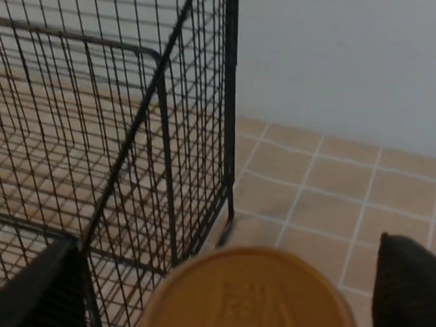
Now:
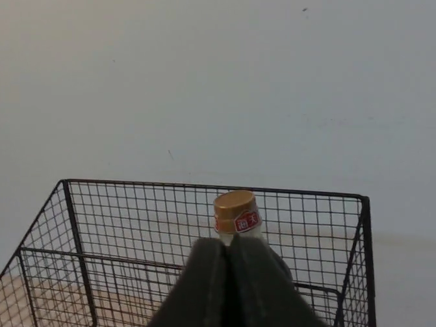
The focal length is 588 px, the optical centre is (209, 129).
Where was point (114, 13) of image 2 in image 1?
out of view
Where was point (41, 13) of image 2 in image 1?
out of view
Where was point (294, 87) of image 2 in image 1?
out of view
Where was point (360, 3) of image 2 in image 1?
out of view
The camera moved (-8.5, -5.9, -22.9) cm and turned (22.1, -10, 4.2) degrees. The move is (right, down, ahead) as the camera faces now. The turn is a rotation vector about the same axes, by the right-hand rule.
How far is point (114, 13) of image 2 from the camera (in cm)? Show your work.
Match in image 1: out of view, so can't triangulate
Depth by eye ~ 75.7 cm
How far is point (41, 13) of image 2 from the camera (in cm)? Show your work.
Match in image 1: out of view, so can't triangulate
Depth by eye ~ 81.4 cm
